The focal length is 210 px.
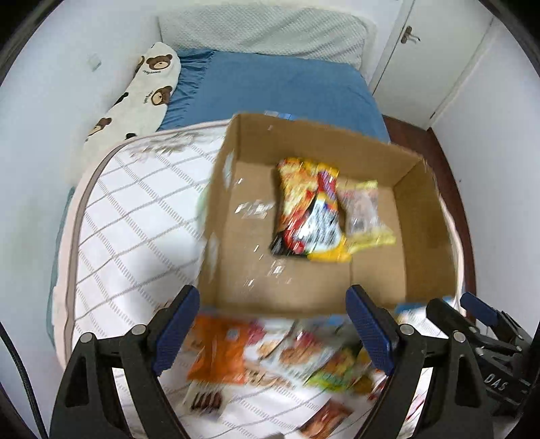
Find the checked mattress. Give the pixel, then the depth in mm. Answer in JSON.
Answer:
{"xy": [135, 230], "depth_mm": 269}

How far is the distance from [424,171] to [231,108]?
919 millimetres

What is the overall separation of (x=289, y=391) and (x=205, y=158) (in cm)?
40.9

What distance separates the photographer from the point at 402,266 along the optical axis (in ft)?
1.058

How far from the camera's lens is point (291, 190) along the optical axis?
297mm

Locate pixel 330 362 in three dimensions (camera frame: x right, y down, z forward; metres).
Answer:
(0.088, 0.205, 0.262)

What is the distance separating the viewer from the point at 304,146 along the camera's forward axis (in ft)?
1.000

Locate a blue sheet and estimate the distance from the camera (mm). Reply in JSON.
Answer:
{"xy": [277, 91], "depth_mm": 968}

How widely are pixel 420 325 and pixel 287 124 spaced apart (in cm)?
41.5

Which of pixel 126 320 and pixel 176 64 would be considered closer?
pixel 126 320

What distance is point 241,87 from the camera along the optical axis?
0.962 metres

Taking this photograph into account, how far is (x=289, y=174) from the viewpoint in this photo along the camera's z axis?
311mm

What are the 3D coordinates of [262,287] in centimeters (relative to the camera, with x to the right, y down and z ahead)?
(-1.3, 8.2, 27.8)

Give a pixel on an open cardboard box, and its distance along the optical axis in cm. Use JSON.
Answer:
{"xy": [419, 270], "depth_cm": 29.4}

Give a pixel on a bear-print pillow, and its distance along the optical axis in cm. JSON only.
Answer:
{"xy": [142, 98], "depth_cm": 81.4}

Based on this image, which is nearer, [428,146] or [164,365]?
[164,365]

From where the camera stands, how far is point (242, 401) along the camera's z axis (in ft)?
0.786

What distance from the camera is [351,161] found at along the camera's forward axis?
0.324 metres

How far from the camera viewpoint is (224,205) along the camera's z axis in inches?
11.16

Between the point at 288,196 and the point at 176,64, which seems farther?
the point at 176,64

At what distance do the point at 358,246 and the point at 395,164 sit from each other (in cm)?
16.5
